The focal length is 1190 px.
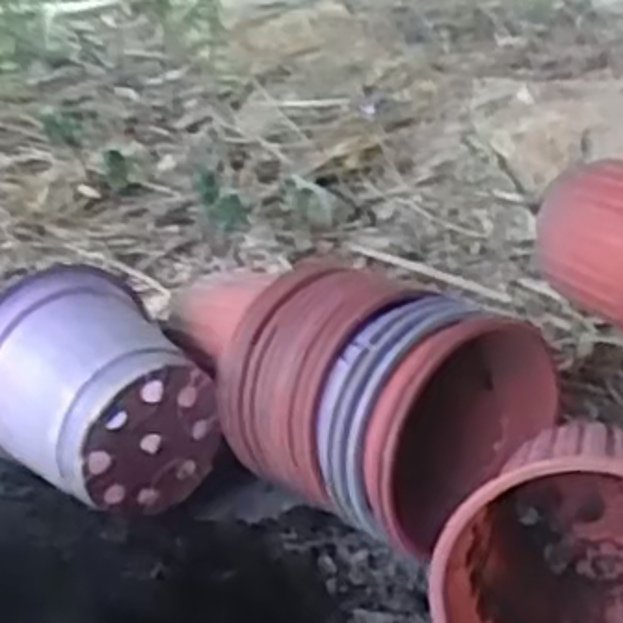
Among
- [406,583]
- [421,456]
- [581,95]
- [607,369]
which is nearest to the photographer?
[406,583]

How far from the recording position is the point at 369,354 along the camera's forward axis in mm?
797

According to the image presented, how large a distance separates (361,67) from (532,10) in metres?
0.36

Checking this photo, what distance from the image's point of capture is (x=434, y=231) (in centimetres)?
128.9

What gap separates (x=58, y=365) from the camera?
0.86 m

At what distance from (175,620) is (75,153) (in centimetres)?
95.5

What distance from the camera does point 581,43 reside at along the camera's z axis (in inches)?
69.43

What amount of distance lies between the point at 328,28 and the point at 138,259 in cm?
72.9

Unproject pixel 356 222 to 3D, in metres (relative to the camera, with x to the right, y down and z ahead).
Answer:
(0.050, -0.099, 1.340)

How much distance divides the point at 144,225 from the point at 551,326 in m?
0.54

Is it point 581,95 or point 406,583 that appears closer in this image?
point 406,583

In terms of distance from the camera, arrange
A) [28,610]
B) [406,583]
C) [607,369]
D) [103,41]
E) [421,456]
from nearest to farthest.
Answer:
[28,610]
[406,583]
[421,456]
[607,369]
[103,41]

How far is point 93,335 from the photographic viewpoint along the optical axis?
2.881 feet

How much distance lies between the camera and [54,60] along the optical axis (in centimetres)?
215.9

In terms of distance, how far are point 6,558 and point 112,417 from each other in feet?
0.71

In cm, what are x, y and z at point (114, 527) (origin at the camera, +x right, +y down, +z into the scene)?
(-12.9, 14.2, 78.3)

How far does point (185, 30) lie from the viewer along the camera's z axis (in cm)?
186.9

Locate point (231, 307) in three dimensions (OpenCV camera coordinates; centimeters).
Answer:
(-6.3, -0.3, 95.6)

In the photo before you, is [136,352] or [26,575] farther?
[136,352]

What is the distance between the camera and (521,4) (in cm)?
196.1

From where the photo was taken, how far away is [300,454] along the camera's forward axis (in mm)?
840

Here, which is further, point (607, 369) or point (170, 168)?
point (170, 168)

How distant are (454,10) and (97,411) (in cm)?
128.9
